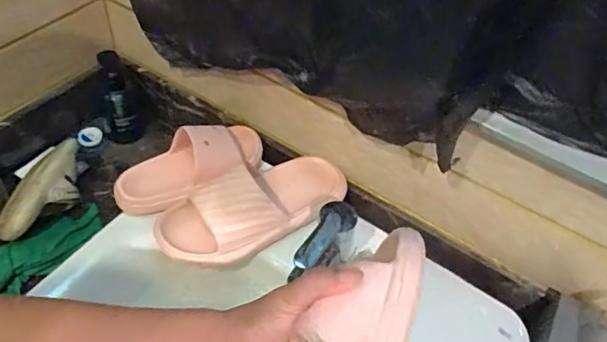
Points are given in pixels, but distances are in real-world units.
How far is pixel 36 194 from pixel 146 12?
0.975ft

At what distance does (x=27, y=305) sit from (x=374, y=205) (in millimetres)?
518

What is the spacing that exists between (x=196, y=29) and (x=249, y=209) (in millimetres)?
256

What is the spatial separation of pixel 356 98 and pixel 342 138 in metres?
0.15

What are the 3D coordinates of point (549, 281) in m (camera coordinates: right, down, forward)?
(0.327, 0.147, 0.695)

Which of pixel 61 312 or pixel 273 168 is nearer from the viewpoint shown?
pixel 61 312

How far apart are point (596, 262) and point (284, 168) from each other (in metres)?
0.42

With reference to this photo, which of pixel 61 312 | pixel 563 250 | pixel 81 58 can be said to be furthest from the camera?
pixel 81 58

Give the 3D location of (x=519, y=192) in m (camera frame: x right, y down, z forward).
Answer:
(0.263, 0.027, 0.635)

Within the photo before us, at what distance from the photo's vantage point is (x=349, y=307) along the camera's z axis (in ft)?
1.24

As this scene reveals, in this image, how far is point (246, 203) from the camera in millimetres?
660

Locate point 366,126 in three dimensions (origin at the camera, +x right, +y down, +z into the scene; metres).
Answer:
(0.075, -0.053, 0.622)

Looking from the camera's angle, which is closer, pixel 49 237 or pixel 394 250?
pixel 394 250

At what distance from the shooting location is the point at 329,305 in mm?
381

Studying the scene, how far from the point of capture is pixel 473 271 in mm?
746

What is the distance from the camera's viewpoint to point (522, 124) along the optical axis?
54.0 centimetres

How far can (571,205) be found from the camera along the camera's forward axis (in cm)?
60.3

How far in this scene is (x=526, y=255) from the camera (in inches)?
27.56

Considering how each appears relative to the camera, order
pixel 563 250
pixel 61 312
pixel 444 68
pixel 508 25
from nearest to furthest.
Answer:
pixel 61 312 → pixel 508 25 → pixel 444 68 → pixel 563 250

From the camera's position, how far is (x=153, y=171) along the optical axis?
0.73 m

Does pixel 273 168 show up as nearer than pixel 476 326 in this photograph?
No

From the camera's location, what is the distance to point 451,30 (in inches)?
20.15

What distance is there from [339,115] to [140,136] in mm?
396
